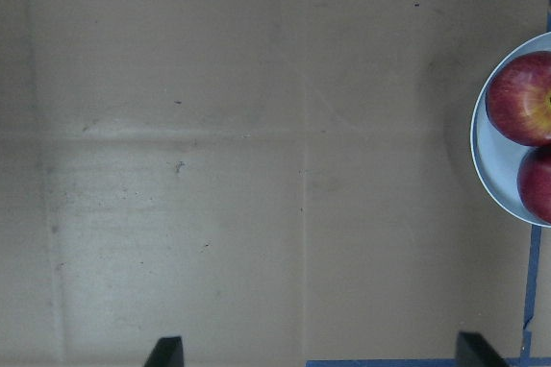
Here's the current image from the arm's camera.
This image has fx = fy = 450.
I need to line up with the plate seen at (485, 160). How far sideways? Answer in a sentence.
Relative to the jaws, the side-to-side position of the plate seen at (485, 160) is 7.1 in to the right.
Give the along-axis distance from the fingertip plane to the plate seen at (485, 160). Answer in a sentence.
Measured along the approach axis, the fingertips are short of the plate seen at (485, 160) by 10.9 in.
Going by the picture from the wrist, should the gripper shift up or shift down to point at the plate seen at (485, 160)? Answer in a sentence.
Pointing the TCP at the plate seen at (485, 160) means moving it in the image up.
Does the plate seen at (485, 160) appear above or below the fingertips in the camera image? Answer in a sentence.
The plate seen at (485, 160) appears above the fingertips in the camera image.
